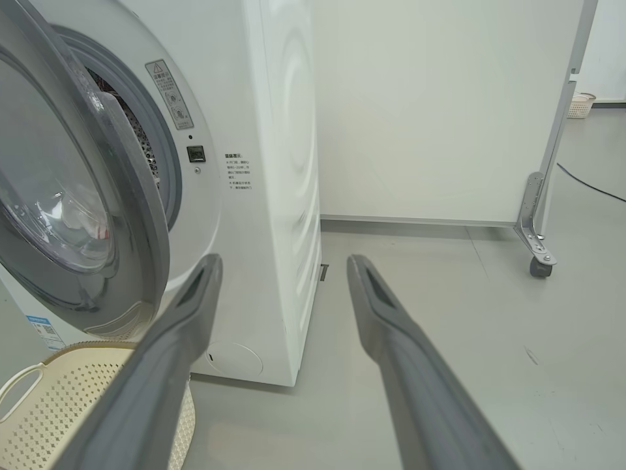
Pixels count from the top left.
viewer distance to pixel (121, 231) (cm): 29.8
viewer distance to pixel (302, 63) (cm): 53.6
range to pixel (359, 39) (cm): 82.6
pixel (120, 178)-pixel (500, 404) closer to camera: pixel (120, 178)
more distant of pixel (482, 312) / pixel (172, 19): pixel (482, 312)
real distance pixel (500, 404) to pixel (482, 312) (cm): 25.7
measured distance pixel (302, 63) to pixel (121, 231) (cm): 39.7
